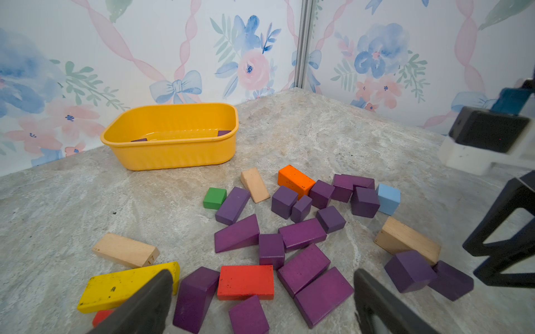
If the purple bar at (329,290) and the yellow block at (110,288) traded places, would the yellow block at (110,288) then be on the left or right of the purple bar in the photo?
right
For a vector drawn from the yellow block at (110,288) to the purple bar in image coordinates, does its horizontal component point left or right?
right
